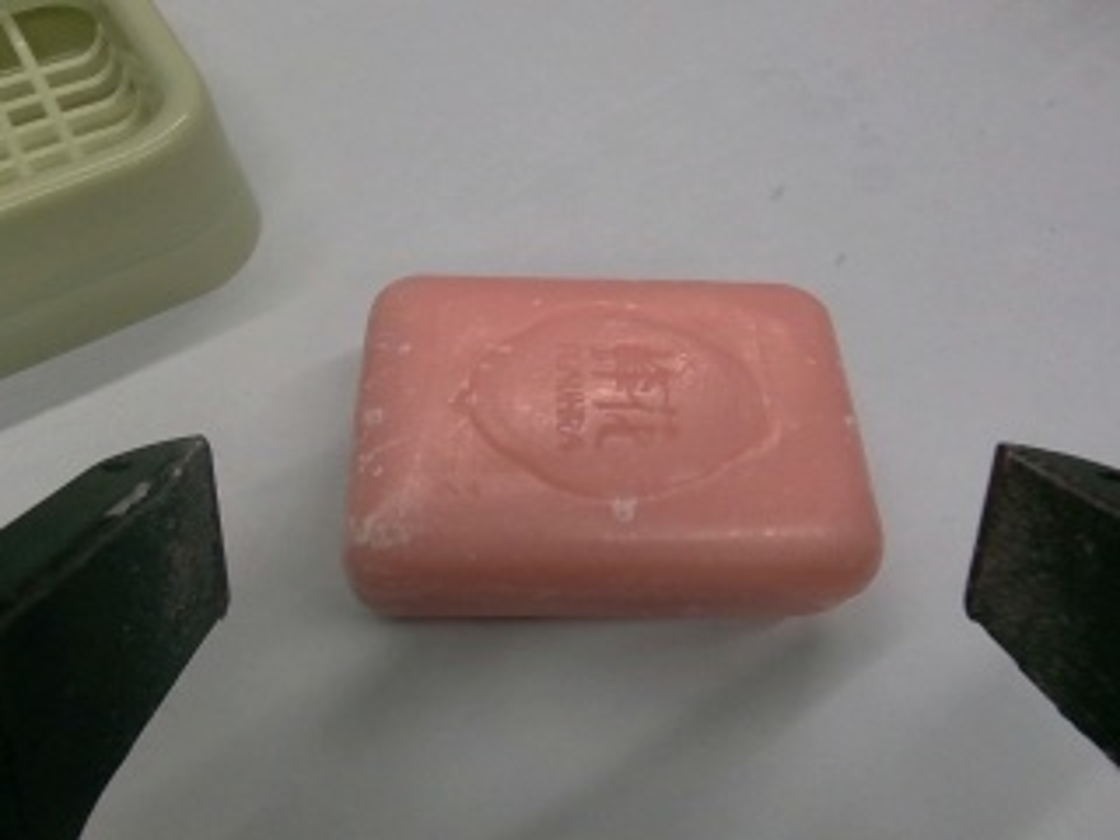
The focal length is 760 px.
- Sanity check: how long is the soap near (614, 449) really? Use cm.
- 7.2 centimeters
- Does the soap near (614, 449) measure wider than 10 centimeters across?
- no
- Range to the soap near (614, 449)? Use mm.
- 106 millimeters
